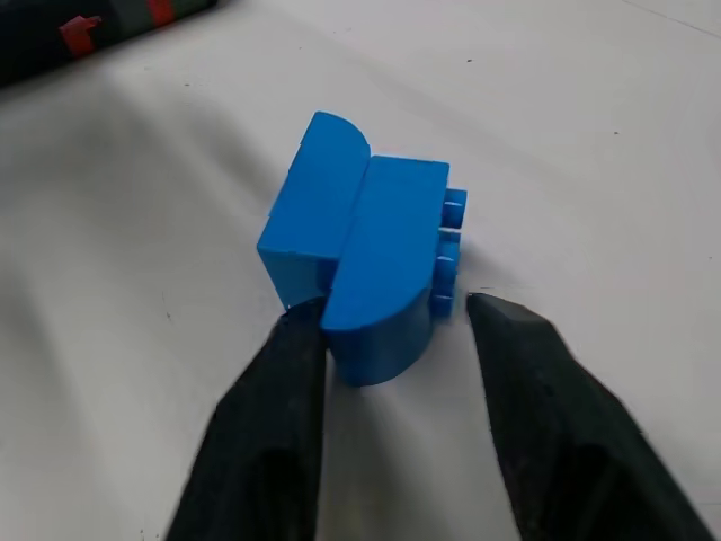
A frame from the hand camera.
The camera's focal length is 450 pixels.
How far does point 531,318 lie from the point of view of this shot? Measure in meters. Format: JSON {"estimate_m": 0.079}
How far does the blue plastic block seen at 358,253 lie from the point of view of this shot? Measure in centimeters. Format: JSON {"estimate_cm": 9.0}
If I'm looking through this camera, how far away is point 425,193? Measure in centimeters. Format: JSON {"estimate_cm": 10.0}
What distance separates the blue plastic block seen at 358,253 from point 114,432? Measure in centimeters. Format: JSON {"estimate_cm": 7.2}
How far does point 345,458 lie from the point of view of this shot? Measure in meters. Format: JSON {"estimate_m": 0.094}
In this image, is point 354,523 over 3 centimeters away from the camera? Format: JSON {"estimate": true}
